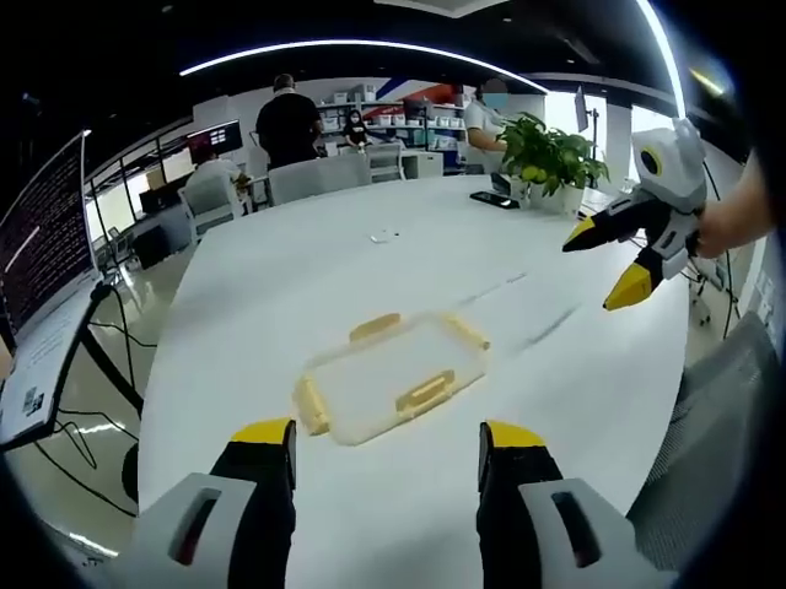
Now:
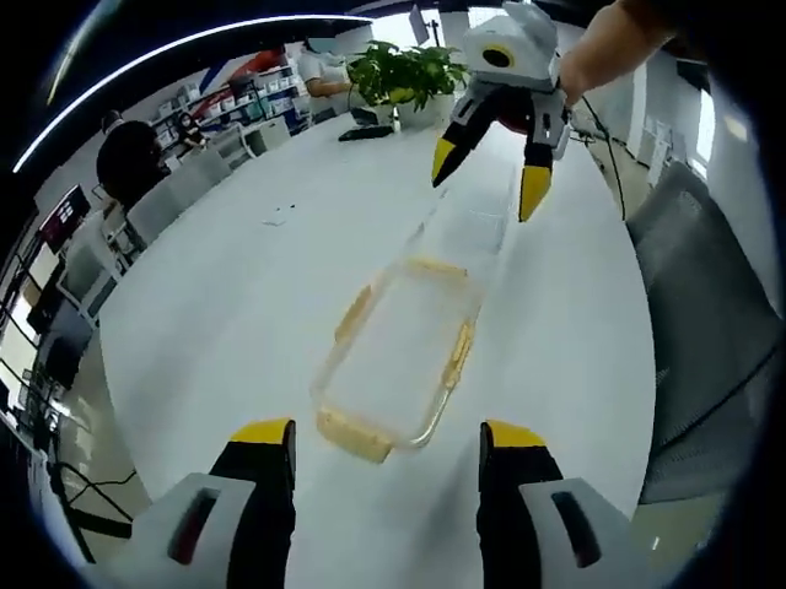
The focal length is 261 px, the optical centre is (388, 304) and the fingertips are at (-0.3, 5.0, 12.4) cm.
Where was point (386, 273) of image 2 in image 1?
[422, 314]
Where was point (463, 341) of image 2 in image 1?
[432, 386]
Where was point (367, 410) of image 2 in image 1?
[333, 395]
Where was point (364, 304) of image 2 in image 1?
[387, 326]
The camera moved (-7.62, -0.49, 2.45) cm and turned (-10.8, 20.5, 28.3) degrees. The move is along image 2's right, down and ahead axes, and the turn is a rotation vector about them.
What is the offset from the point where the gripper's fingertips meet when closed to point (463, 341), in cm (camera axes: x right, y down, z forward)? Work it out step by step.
Match in image 1: (432, 386)
Lens distortion: small
Without the rotation = (432, 386) rotated by (10.8, -20.5, -28.3) degrees = (362, 328)
Disparity in x = 362 - 463 = -101 px
Pixels from centre = 362 - 388 = -26 px
Depth = (focal length * move right - pixels from centre * move ahead) / disparity = (261 * (-7.62) - (-26) * 2.45) / (-101) = (-1988.82 - (-63.7)) / (-101) = -1925.12 / (-101) = 19.1 cm
Right of the camera: about 5.7 cm
Down from the camera: about 2.8 cm
Offset = (right, down, depth) - fingertips = (5.7, 2.8, 19.1) - (-0.3, 5.0, 12.4) = (6.0, -2.2, 6.7) cm
Would closing now pinch that exact spot? no
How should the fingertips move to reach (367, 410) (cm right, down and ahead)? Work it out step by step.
Match in image 1: (333, 395)
Lens distortion: small
Without the rotation = (333, 395) rotated by (10.8, -20.5, -28.3) degrees = (278, 390)
Disparity in x = 278 - 367 = -89 px
Pixels from centre = 278 - 388 = -110 px
Depth = (focal length * move right - pixels from centre * move ahead) / disparity = (261 * (-7.62) - (-110) * 2.45) / (-89) = (-1988.82 - (-269.5)) / (-89) = -1719.32 / (-89) = 19.3 cm
Right of the camera: about -1.7 cm
Down from the camera: about 8.3 cm
Offset = (right, down, depth) - fingertips = (-1.7, 8.3, 19.3) - (-0.3, 5.0, 12.4) = (-1.4, 3.3, 6.9) cm
Would closing now pinch that exact spot? no
